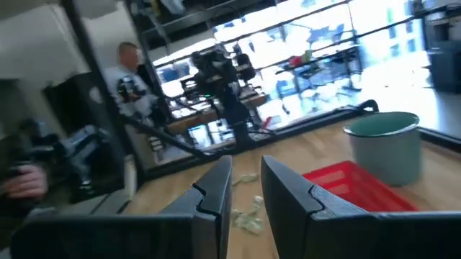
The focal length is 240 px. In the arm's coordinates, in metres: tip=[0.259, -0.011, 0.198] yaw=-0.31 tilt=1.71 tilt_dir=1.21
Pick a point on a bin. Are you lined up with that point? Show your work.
Bin: at (352, 188)
Spot straight below the gripper: below the picture
Offset right in the picture ≈ 0.135 m
Offset up in the picture ≈ 0.256 m
Picture right, in the arm's axes = (cos(yaw), sin(yaw)) = (cos(-0.31), sin(-0.31)) = (0.952, -0.305)
Picture up, in the arm's axes = (-sin(yaw), cos(yaw)) = (0.305, 0.952)
Move = offset right × picture right + offset up × picture up = 0.135 × (0.952, -0.305) + 0.256 × (0.305, 0.952) = (0.207, 0.203) m
Target = tip + move = (0.259, -0.011) + (0.207, 0.203) = (0.466, 0.192) m
Distance to move = √(0.207² + 0.203²) = 0.290 m
Lined up (within 0.02 m)? 0.290 ≥ 0.02, so no
